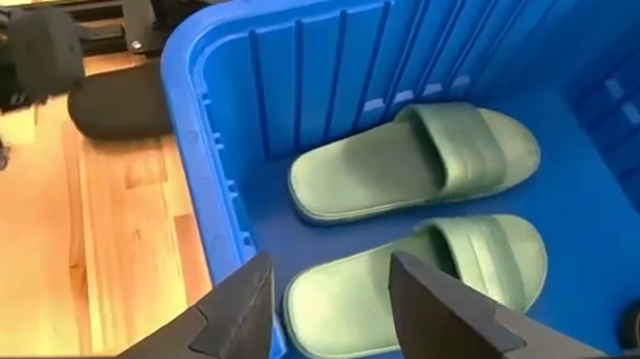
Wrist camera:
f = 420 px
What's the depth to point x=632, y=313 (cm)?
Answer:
Around 39.3 cm
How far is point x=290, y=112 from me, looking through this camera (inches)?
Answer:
Around 14.7 in
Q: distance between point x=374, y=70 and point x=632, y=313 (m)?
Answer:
Around 0.325 m
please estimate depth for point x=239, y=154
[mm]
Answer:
Around 382 mm
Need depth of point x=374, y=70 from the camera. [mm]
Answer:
Around 356 mm
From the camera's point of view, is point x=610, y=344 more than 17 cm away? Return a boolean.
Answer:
True
